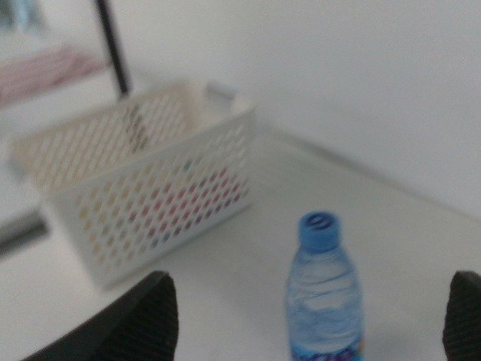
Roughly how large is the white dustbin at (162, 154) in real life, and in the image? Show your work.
Physical size ≈ 26.4 cm
Edges: (57, 217), (250, 103)
Size in pixels = √((250 − 57)² + (217 − 103)²) = 224 px
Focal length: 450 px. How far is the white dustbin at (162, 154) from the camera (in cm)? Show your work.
Distance from the camera = focal length × physical size / size in pixels = 450 × 26.4 / 224 = 53.0 cm
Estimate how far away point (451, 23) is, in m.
0.496
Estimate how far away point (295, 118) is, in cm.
78.4
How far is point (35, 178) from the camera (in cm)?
58.4
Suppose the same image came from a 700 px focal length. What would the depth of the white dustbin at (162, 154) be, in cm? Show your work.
Distance from the camera = focal length × physical size / size in pixels = 700 × 26.4 / 224 = 82.5 cm
